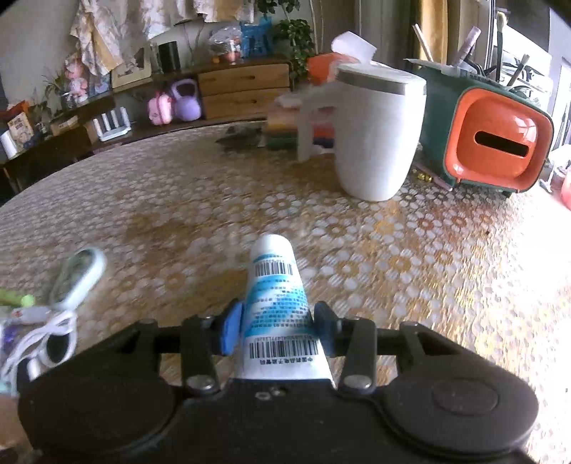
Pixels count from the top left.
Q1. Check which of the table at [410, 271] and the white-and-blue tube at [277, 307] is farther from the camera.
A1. The table

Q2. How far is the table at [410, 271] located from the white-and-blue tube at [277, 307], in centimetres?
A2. 13.8 centimetres

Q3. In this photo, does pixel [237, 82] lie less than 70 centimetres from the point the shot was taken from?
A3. No

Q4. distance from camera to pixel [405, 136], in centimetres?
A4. 21.2 centimetres

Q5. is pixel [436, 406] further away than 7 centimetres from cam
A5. No

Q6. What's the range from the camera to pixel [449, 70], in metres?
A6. 0.207 metres

